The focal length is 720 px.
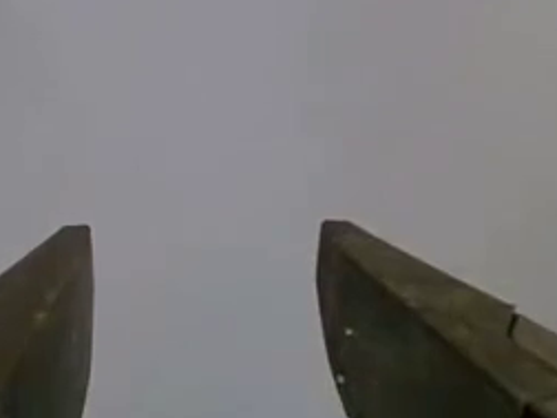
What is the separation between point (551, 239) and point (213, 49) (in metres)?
0.132

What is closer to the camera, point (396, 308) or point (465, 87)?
point (396, 308)

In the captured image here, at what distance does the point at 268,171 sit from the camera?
0.250 m

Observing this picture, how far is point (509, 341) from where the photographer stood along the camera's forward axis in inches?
2.98

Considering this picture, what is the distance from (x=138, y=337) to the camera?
0.220 metres

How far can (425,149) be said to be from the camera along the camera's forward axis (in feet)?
0.862

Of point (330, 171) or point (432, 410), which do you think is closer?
point (432, 410)

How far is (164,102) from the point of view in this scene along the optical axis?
10.07 inches

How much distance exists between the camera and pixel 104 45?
26.9 centimetres

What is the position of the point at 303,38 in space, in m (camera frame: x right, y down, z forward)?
(0.009, -0.064, 0.275)

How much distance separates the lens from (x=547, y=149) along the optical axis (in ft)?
0.886

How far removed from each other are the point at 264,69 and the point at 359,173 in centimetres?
5.2

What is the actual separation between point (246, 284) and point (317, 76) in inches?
3.32

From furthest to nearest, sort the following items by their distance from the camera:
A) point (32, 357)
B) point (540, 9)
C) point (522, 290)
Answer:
point (540, 9), point (522, 290), point (32, 357)

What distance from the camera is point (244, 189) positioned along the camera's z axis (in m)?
0.246

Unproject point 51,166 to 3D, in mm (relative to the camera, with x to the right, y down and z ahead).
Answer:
(-79, -14, 241)

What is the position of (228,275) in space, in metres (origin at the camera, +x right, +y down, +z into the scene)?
(-0.017, 0.021, 0.233)

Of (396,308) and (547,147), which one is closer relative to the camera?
(396,308)

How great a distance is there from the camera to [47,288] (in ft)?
0.261

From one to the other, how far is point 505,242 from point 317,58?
9.0cm

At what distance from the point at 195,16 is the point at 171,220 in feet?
0.287

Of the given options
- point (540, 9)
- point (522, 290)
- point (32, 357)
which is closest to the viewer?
point (32, 357)

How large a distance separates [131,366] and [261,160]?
0.082 metres
